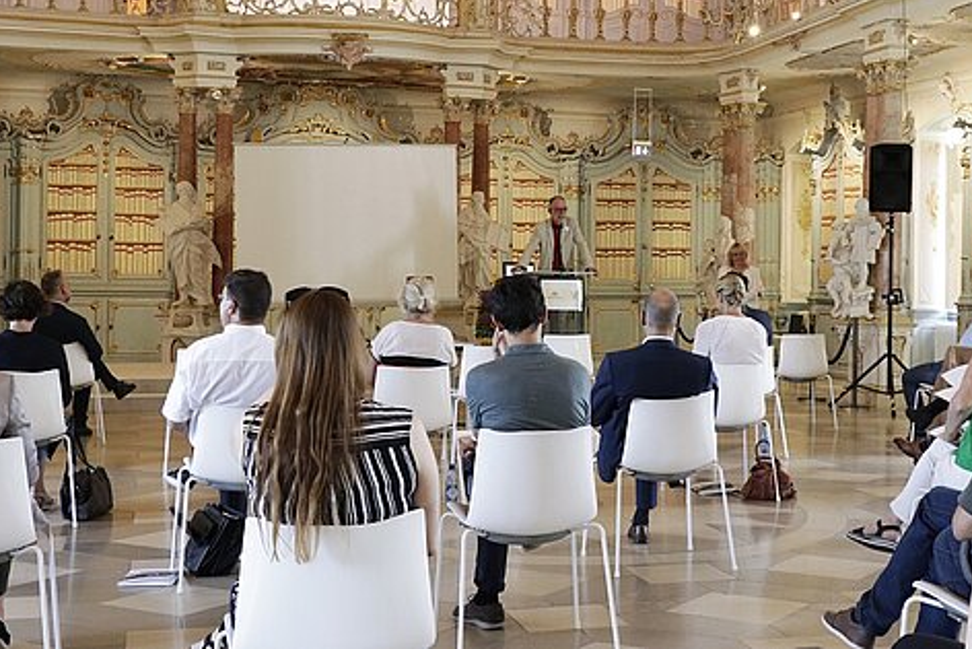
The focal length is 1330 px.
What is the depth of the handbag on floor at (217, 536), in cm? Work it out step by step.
Endpoints: (213, 503), (213, 577)
Real size ≈ 32.0 cm
Size in pixels = 577 - 503 = 74 px
Distance from the camera = focal length * real size / size in pixels = 1330 * 32.0 / 74 = 575.1 cm
